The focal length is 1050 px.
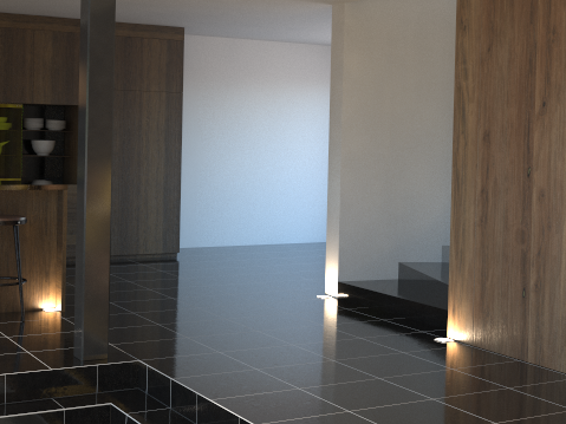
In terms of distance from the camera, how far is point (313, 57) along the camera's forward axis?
46.4ft

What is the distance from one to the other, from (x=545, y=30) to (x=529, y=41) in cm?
17

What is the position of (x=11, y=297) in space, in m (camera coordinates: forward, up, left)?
(8.76, -0.68, 2.18)

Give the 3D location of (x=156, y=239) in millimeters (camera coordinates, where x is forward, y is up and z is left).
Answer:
(12373, -308, 1450)

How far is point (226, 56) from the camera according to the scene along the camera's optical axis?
13.5 m

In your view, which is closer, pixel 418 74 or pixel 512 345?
pixel 512 345

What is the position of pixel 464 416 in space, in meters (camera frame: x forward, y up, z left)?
(5.68, -1.11, -0.99)

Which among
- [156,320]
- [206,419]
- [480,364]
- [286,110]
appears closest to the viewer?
[206,419]

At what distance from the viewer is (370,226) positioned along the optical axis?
31.8ft

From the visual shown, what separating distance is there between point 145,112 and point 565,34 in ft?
21.4

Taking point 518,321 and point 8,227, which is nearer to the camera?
point 518,321

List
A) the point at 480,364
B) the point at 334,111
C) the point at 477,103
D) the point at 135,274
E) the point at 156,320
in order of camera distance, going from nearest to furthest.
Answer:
the point at 480,364 → the point at 477,103 → the point at 156,320 → the point at 334,111 → the point at 135,274

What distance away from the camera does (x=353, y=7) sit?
945cm

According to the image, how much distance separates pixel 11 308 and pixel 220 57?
223 inches

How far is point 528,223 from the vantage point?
696 centimetres

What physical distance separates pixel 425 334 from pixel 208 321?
1728 millimetres

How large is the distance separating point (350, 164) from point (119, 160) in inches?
139

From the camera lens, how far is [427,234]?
386 inches

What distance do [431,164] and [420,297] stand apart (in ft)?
5.05

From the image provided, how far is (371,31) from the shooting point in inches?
375

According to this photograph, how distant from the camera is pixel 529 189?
6.94 meters

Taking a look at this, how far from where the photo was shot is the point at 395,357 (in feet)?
23.4
